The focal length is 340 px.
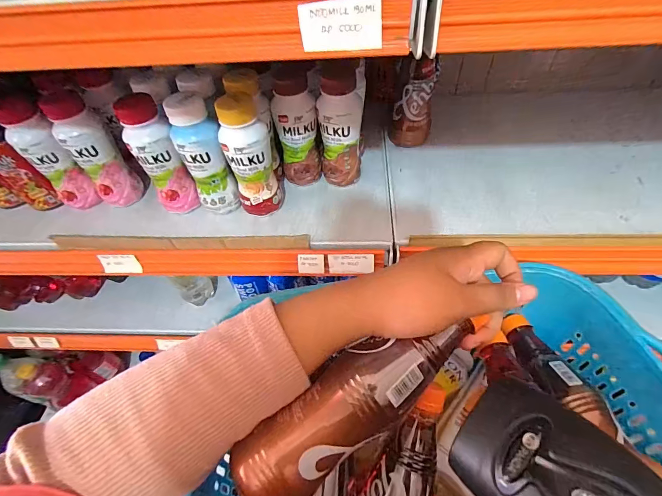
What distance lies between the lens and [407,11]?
207 millimetres

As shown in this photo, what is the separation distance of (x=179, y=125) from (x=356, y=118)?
0.630ft

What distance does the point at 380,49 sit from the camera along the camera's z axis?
0.22 meters

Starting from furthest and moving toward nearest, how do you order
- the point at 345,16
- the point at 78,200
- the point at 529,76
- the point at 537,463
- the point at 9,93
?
1. the point at 529,76
2. the point at 78,200
3. the point at 9,93
4. the point at 345,16
5. the point at 537,463

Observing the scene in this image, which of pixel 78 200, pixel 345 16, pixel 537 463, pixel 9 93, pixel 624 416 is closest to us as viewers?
pixel 537 463

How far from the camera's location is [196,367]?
0.21 metres

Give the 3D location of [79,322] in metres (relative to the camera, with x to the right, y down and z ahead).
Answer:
(-0.553, 0.163, 0.748)

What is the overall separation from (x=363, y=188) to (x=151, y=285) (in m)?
0.55

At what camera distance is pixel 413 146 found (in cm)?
50.7

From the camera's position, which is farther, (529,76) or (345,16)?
(529,76)

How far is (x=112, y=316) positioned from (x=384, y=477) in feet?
2.42

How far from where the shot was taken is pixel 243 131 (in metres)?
0.35

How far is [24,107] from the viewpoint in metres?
0.35

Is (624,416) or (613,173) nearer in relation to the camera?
(624,416)

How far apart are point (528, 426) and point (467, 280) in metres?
0.10

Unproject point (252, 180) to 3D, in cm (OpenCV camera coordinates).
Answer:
(-8.9, -7.7, 38.8)

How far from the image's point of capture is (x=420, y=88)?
0.45 metres

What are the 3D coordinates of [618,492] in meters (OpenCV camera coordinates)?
(0.112, 0.095, 0.133)

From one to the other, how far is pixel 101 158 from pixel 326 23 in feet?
1.12

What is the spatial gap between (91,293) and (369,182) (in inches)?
24.32

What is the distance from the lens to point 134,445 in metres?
0.19

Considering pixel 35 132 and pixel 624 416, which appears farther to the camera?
pixel 35 132

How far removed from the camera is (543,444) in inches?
6.04
